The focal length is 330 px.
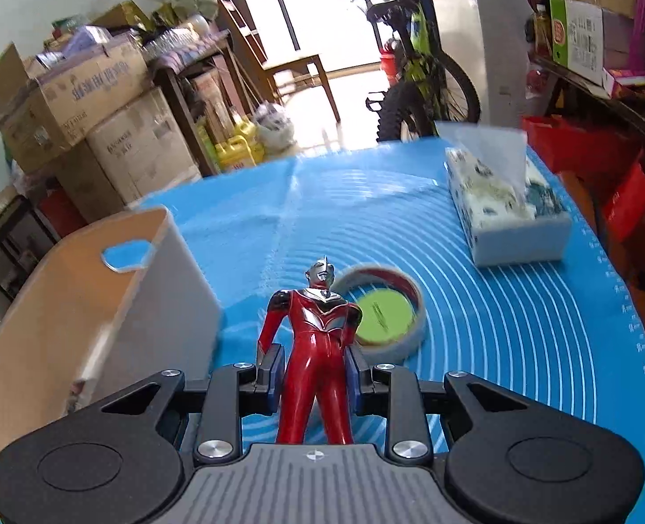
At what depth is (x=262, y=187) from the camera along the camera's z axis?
47.9cm

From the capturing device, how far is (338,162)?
0.474 meters

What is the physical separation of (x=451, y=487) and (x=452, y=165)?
0.318 metres

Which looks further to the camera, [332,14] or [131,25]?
[332,14]

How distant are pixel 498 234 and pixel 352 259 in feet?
0.460

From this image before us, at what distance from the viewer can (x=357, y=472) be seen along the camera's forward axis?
5.0 centimetres

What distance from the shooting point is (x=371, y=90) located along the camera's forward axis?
2.209 metres

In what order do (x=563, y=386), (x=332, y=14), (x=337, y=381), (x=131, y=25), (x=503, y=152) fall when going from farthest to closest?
(x=332, y=14), (x=131, y=25), (x=503, y=152), (x=563, y=386), (x=337, y=381)

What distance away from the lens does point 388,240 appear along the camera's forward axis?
1.071 feet

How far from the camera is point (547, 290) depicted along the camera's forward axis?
23.4cm

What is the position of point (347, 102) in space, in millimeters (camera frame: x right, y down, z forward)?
(177, -1102, 2108)

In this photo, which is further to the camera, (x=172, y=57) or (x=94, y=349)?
(x=172, y=57)

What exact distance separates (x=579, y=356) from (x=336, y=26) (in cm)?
312.5

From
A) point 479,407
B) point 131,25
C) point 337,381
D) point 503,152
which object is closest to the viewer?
point 479,407

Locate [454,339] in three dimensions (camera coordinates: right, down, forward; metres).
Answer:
(0.099, 0.057, 0.231)

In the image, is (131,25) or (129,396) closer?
(129,396)

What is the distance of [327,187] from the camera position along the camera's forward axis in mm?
429

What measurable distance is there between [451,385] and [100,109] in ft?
3.409

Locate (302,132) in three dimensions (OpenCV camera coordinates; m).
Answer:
(-0.115, -0.761, 1.851)

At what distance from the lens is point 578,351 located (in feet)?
0.619

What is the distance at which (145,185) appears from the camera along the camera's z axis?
3.008 ft

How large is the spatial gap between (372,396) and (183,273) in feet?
0.645

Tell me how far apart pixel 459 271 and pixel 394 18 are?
2.312ft
